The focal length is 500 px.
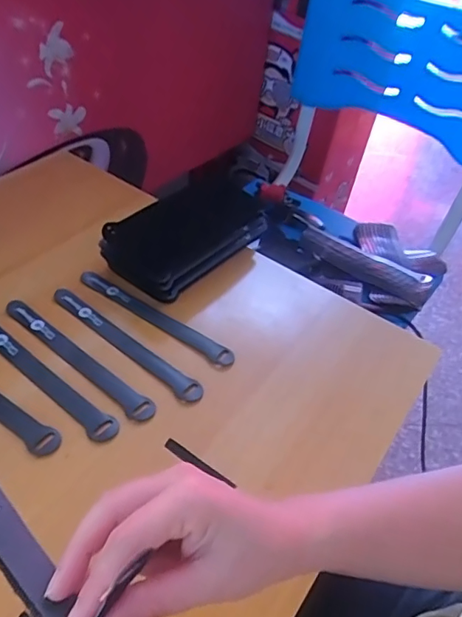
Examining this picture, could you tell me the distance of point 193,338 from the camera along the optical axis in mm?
527

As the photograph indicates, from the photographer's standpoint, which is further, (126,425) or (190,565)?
(126,425)

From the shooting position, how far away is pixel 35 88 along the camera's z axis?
30.74 inches

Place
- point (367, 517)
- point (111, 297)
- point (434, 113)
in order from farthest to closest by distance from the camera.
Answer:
point (434, 113) > point (111, 297) > point (367, 517)

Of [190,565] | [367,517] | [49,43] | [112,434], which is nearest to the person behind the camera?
[190,565]

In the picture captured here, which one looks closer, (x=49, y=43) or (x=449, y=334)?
(x=49, y=43)

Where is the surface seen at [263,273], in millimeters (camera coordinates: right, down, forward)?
(41, -44, 639)

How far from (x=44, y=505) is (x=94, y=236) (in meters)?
0.350

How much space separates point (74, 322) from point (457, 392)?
1102 millimetres

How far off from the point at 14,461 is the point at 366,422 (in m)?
0.328

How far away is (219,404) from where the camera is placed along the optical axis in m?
0.478

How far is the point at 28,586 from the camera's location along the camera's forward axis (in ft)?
0.774

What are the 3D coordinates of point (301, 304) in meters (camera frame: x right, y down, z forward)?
(0.087, -0.005, 0.622)

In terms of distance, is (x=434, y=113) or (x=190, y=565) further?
(x=434, y=113)

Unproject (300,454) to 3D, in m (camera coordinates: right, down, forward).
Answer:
(0.063, 0.134, 0.454)

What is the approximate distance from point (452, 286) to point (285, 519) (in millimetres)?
1693

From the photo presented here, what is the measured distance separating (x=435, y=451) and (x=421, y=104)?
0.764m

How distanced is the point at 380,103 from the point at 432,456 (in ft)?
2.571

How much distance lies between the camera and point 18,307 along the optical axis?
1.748 feet

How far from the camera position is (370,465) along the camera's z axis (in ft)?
1.492

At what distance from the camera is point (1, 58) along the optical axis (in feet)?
2.384

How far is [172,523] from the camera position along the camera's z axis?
0.240 meters

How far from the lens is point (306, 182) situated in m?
1.352
